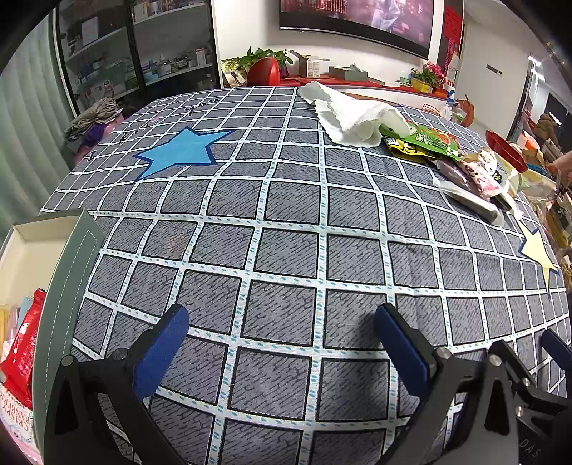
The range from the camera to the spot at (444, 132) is 283 mm.
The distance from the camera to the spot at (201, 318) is 111 mm.
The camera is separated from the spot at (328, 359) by 99 mm.
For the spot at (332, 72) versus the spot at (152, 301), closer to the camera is the spot at (152, 301).
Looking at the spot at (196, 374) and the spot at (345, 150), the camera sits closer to the spot at (196, 374).
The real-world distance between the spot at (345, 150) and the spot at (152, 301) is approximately 221 mm.
